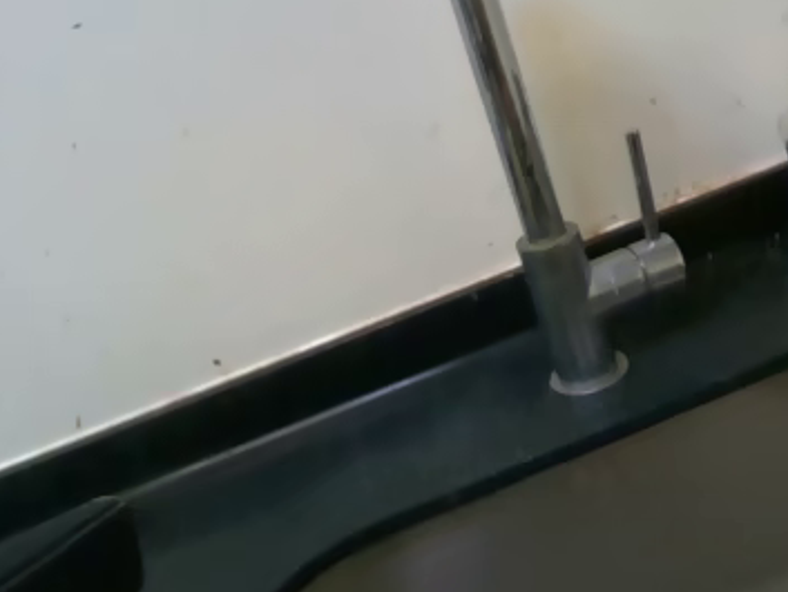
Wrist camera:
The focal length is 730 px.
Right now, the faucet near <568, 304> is 0.329 meters from the gripper tips.
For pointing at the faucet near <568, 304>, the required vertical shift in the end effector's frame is down.
